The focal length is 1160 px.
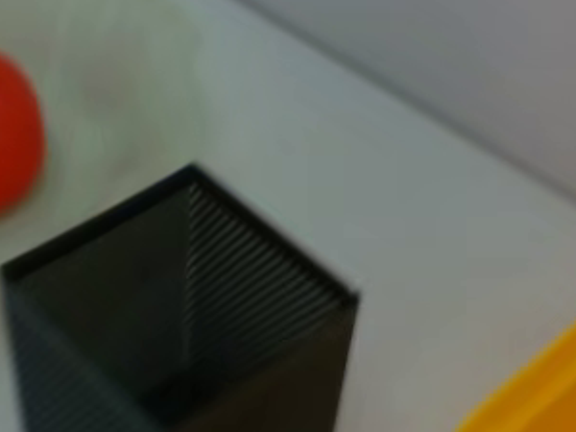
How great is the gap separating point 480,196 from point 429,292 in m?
0.064

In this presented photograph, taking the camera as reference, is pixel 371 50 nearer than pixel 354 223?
No

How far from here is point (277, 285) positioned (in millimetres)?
344

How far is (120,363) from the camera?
0.381 m

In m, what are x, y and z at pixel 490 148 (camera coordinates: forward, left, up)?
(0.531, -0.092, 0.031)

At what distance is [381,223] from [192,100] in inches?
3.79

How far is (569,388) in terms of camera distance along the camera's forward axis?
296 millimetres

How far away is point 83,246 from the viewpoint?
33.1 centimetres

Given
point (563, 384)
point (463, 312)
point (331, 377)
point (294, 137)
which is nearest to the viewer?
point (563, 384)

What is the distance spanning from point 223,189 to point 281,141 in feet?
0.597

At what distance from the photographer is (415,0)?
51.8cm

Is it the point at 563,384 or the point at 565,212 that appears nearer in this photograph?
the point at 563,384

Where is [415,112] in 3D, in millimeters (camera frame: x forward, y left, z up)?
(545, -60, 49)

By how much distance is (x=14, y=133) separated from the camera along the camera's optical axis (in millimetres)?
456

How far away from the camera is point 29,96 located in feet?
1.534

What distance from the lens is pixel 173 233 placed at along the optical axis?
35.7 centimetres

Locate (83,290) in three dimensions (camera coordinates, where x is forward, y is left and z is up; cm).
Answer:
(34.2, 6.0, -2.2)

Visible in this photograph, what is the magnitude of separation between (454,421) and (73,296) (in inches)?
6.17

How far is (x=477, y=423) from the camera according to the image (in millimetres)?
277

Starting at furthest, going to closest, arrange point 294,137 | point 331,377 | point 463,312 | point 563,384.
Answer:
point 294,137 > point 463,312 > point 331,377 > point 563,384

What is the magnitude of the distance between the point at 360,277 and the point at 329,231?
0.089 feet

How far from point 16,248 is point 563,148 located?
0.234 meters
